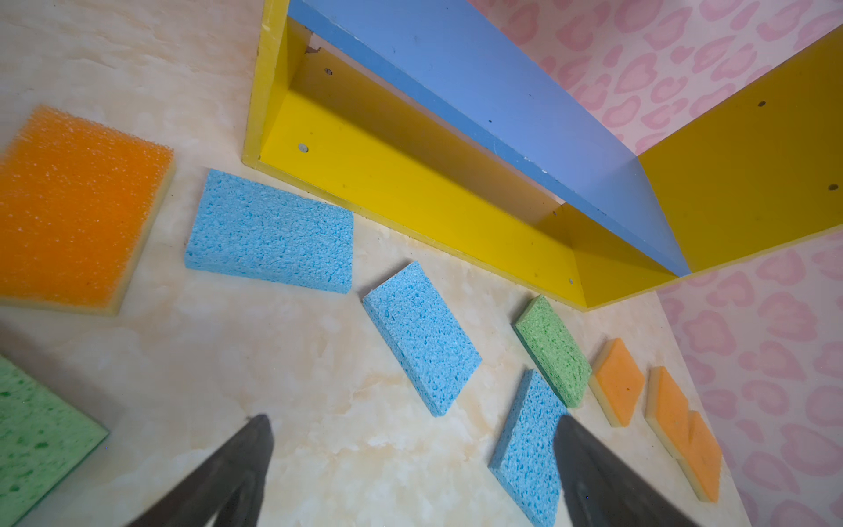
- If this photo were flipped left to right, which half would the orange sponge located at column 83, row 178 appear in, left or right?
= right
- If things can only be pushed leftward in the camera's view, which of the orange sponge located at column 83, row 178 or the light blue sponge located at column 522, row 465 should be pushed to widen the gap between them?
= the orange sponge
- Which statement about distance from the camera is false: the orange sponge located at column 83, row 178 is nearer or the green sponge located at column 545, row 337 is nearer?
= the green sponge is nearer
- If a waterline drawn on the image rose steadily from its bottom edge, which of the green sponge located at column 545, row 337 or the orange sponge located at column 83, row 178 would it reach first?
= the green sponge
